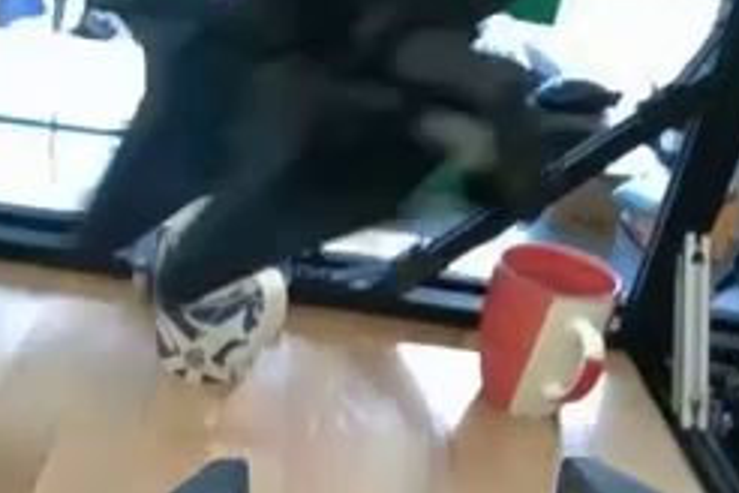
**Question:** Placing a thin print of this photo face down on a lightbox and looking down through the paper, which side would the red mug appear on: left or right?
**Answer:** left

**Question:** Gust hitting the red mug on its centre-facing side: would it move right or left in the photo?
**Answer:** right

